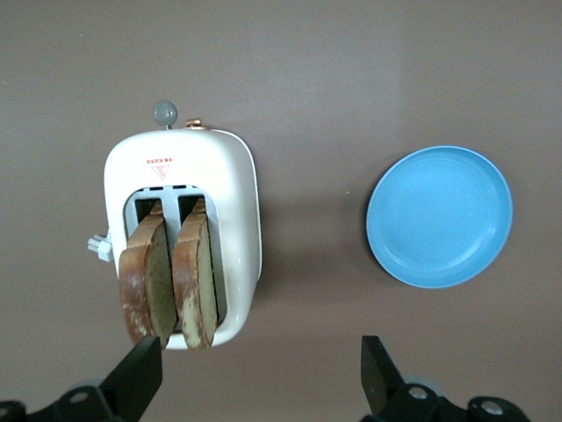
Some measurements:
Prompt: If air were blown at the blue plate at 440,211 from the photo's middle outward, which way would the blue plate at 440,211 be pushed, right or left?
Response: right

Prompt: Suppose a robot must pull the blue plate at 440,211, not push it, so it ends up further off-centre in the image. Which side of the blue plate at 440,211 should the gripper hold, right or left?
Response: right

